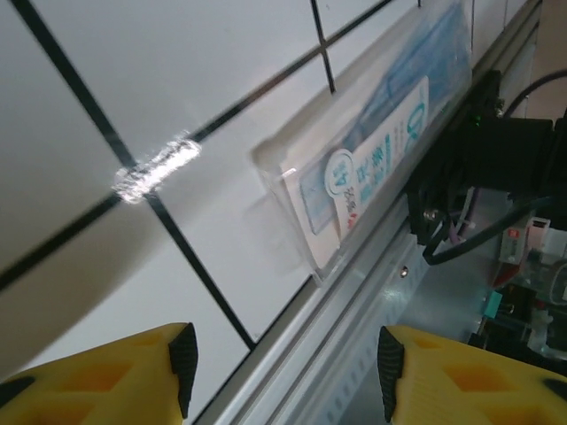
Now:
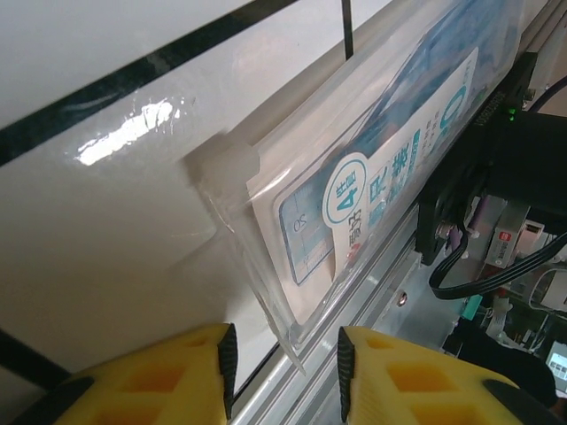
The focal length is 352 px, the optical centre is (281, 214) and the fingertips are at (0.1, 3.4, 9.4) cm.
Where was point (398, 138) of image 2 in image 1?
[372, 140]
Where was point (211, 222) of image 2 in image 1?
[263, 188]
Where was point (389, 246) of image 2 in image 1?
[384, 225]
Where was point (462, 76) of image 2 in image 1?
[418, 96]
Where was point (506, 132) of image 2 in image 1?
[473, 135]
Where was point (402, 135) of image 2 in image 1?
[375, 137]
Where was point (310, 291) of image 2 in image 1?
[324, 243]
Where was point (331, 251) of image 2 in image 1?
[335, 214]
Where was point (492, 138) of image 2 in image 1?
[461, 138]
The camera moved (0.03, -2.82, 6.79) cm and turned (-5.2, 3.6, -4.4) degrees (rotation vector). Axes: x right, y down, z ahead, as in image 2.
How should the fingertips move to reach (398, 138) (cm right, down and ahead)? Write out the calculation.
Same point in image 1: (372, 140)
Lens distortion: small
Without the rotation = (372, 140) rotated by (5.2, -3.6, 4.4) degrees = (357, 114)
Disparity in x = 357 - 398 = -41 px
Pixels from centre = 357 - 281 = 76 px
Depth = (focal length · move right - pixels from centre · move ahead) / disparity = (352 · 0.03 - 76 · 6.79) / (-41) = (10.56 - 516.04) / (-41) = -505.48 / (-41) = 12.3 cm
Right of the camera = (x - centre x) · depth / focal length = (398 - 281) · 12.3 / 352 = 4.1 cm
Down from the camera = (y - centre y) · depth / focal length = (138 - 214) · 12.3 / 352 = -2.7 cm
From the fingertips = (right, down, depth) - fingertips = (4.1, -2.7, 12.3) - (0.1, 3.4, 9.4) = (4.0, -6.1, 2.9) cm
Would closing now pinch that exact spot? no
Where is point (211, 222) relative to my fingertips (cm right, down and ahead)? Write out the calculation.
Same point in image 1: (263, 188)
Lens distortion: small
Without the rotation = (263, 188) rotated by (5.2, -3.6, 4.4) degrees = (244, 153)
Disparity in y = 153 - 222 = -69 px
Pixels from centre = 153 - 214 = -61 px
Depth = (focal length · move down - pixels from centre · move ahead) / disparity = (352 · (-2.82) - (-61) · 6.79) / (-69) = (-992.64 - (-414.19)) / (-69) = -578.45 / (-69) = 8.4 cm
Right of the camera = (x - centre x) · depth / focal length = (211 - 281) · 8.4 / 352 = -1.7 cm
Down from the camera = (y - centre y) · depth / focal length = (222 - 214) · 8.4 / 352 = 0.2 cm
From the fingertips = (right, down, depth) - fingertips = (-1.7, 0.2, 8.4) - (0.1, 3.4, 9.4) = (-1.8, -3.2, -1.0) cm
Would closing now pinch that exact spot? no
